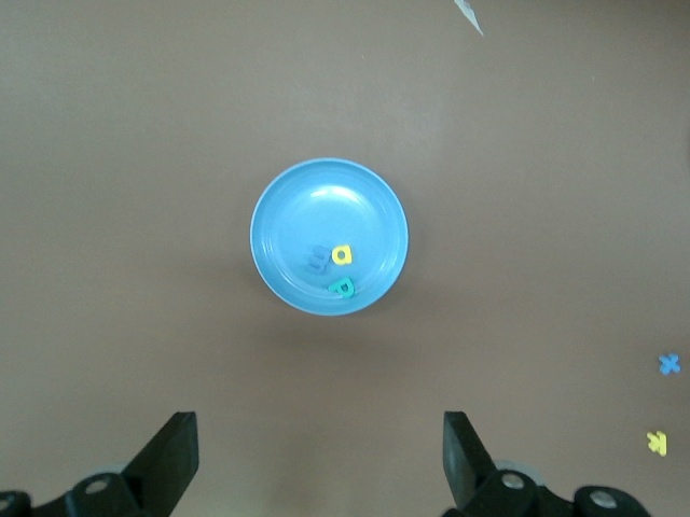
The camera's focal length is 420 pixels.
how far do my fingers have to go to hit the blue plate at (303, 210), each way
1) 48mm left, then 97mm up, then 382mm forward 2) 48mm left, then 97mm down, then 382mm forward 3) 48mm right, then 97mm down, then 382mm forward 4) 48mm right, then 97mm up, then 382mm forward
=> 1)
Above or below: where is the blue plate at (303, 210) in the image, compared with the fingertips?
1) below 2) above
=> 2)
